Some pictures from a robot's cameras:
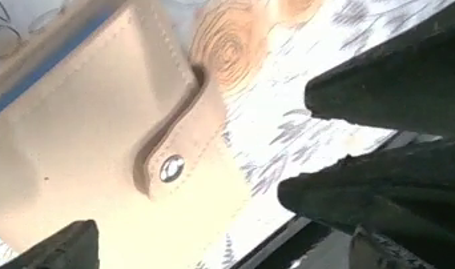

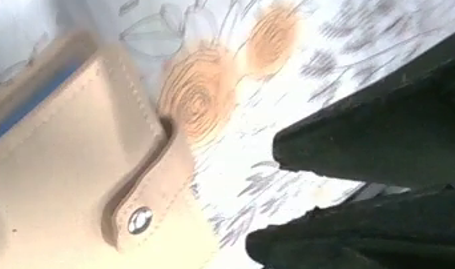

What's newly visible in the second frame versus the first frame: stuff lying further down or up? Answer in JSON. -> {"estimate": "up"}
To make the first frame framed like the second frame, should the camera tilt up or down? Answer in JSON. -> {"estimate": "up"}
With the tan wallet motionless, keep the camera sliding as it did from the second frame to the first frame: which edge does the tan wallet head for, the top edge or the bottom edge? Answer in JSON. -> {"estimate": "the top edge"}
